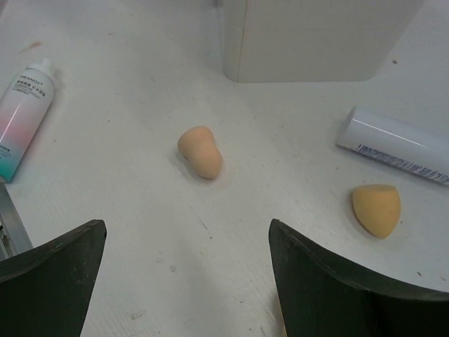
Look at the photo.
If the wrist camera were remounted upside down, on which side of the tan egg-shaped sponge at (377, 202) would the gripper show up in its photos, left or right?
right
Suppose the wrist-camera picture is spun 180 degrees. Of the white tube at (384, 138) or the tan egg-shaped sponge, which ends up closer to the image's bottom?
the white tube
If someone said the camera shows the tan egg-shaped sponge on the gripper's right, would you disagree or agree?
agree
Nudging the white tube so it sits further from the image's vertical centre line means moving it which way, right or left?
right
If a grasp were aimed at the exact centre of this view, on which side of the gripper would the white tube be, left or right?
right
